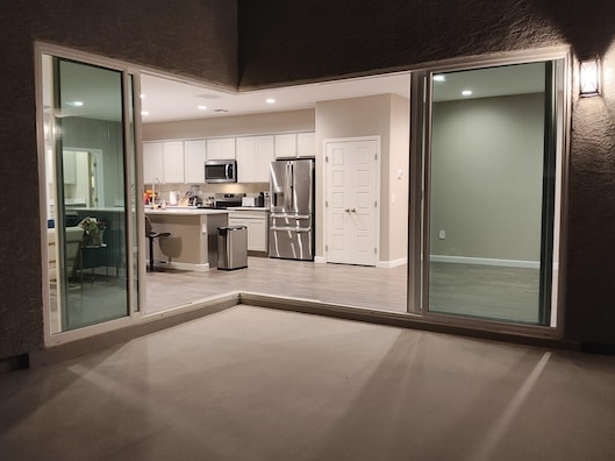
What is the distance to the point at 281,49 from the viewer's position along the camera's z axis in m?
5.28

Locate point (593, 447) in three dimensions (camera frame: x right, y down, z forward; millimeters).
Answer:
(1354, 1028, 2582)

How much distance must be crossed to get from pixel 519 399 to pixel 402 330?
1641 mm

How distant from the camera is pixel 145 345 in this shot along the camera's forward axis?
13.9 feet

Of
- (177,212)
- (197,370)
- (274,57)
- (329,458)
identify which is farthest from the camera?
(177,212)

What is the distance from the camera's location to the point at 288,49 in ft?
17.2

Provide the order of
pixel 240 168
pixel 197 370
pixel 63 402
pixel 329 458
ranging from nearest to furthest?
pixel 329 458
pixel 63 402
pixel 197 370
pixel 240 168

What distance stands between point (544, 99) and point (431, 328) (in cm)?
209

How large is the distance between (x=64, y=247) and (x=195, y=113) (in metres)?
6.24

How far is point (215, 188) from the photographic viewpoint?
35.7 feet

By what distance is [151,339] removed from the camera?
4410mm

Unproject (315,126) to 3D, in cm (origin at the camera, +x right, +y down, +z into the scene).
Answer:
(13, -174, 891)

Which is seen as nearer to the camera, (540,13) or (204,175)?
(540,13)

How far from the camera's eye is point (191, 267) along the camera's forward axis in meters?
7.92

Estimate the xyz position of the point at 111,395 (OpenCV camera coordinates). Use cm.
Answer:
(-118, 99, 316)

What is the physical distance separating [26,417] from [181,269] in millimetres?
5206

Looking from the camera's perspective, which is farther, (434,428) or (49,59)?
(49,59)

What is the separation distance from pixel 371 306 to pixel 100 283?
2.56 m

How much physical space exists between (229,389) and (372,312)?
2.04m

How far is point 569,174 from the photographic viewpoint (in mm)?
4055

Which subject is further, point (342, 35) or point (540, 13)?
point (342, 35)

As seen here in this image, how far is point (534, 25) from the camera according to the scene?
410cm

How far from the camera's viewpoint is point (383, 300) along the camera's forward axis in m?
5.70
